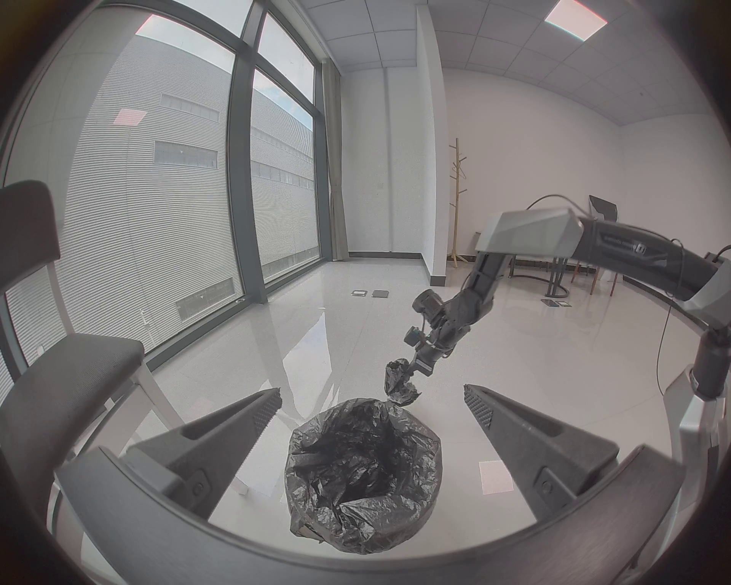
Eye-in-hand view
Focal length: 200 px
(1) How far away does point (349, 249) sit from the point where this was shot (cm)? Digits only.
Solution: 297.8
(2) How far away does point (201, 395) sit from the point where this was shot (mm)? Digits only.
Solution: 564
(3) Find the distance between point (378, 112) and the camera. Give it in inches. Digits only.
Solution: 85.6
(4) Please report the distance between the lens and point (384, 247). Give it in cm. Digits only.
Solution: 287.9
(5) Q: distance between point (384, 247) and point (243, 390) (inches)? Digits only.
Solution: 101.9
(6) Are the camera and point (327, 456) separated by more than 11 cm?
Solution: yep
